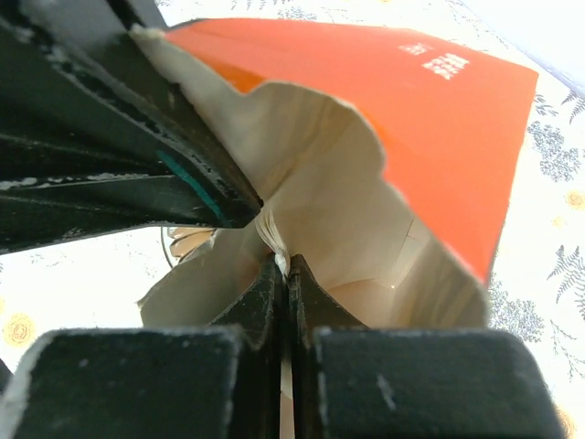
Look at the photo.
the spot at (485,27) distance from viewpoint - 48.2 centimetres
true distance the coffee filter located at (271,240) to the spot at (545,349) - 41.3 centimetres
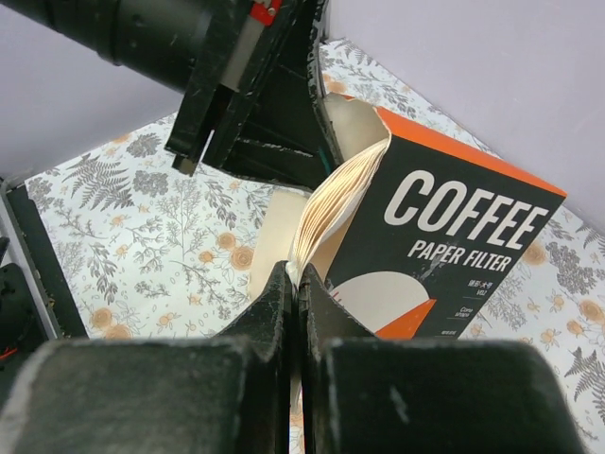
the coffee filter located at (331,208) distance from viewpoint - 14.4 centimetres
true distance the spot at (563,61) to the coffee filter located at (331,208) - 54.1 centimetres
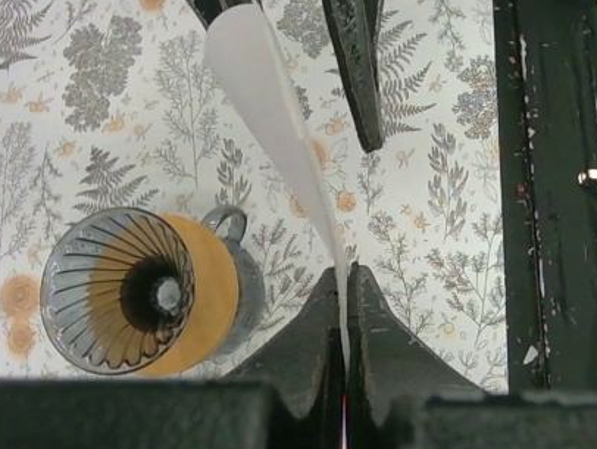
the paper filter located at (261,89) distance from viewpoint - 13.1 centimetres
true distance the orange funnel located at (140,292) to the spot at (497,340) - 29.3 centimetres
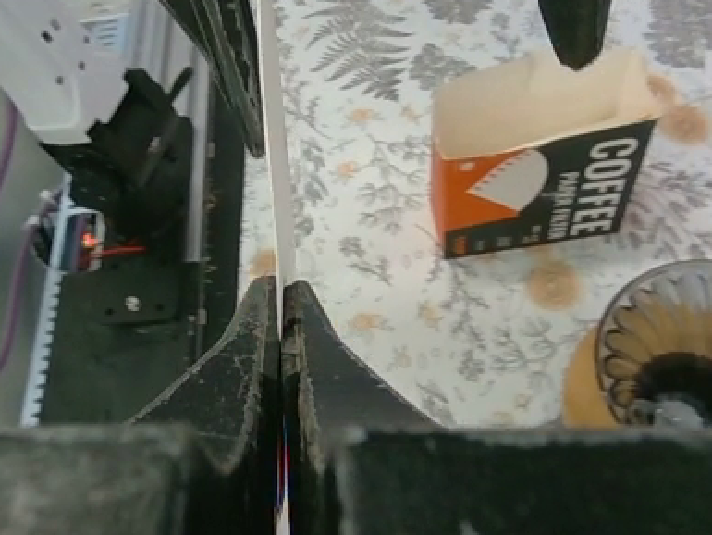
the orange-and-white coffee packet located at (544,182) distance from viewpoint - 48.4 centimetres
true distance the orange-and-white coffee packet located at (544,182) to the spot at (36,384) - 39.5 centimetres
